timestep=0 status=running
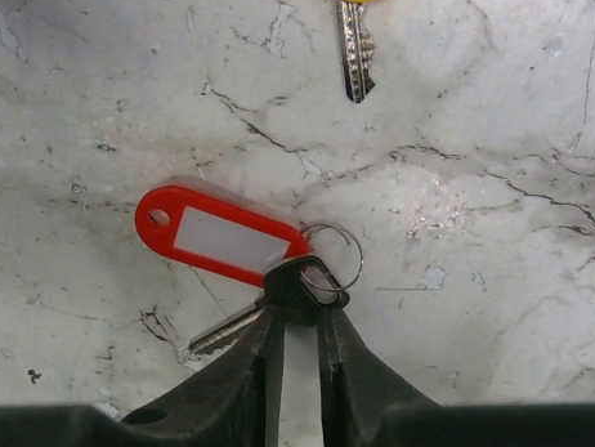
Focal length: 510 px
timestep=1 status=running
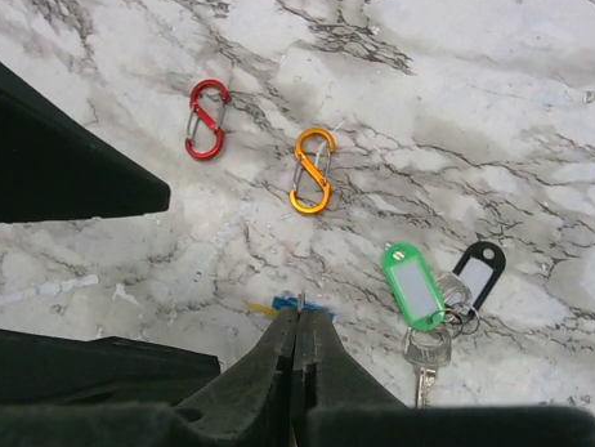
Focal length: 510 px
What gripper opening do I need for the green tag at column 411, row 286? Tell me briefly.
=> Just about 22 millimetres.
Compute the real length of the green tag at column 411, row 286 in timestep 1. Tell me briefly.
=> 48 millimetres or so.
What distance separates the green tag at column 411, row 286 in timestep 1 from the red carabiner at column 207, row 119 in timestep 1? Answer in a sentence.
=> That's roughly 153 millimetres.
